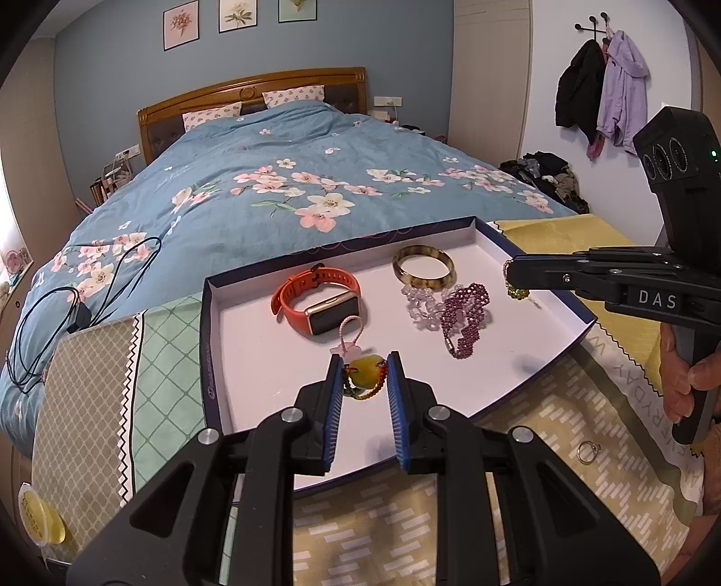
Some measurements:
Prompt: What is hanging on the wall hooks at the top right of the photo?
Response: Two jackets are hanging there, one black and one light purple.

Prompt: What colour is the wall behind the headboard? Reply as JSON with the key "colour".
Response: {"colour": "blue-grey"}

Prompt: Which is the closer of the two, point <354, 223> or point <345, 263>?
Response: point <345, 263>

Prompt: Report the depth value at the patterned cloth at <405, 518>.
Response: approx. 11.2 cm

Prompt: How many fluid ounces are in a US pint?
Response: 16 fluid ounces

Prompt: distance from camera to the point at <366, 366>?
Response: approx. 12.0 cm

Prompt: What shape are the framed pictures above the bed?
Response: Roughly rectangular

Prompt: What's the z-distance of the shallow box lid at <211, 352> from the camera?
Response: approx. 17.7 cm

